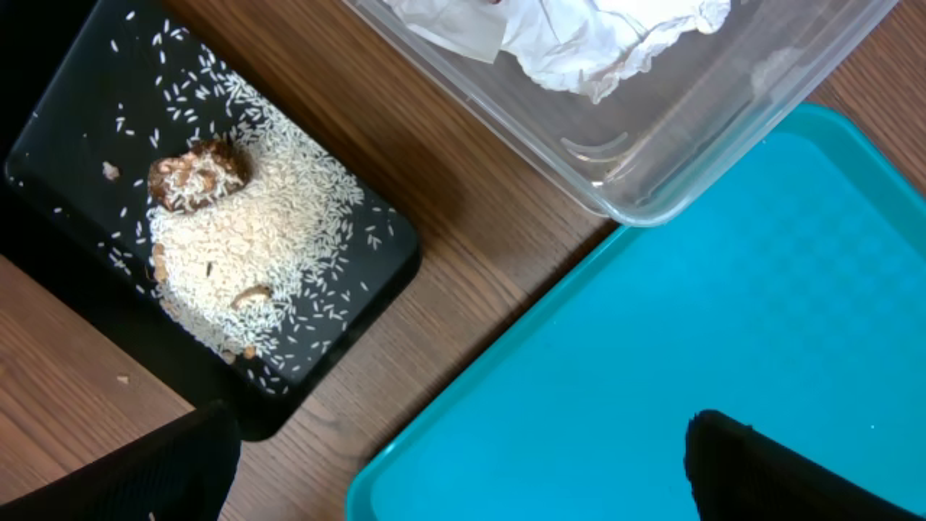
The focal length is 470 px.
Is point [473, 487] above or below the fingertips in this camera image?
Below

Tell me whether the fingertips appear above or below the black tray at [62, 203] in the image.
Below

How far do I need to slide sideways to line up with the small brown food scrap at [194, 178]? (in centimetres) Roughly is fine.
16 centimetres to the left

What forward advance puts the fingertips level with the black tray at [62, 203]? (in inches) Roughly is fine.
9 inches

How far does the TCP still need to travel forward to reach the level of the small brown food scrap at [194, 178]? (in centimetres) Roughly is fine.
21 centimetres

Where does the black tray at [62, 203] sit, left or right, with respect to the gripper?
Left

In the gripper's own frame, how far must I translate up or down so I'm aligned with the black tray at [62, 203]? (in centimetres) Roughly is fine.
3 centimetres down

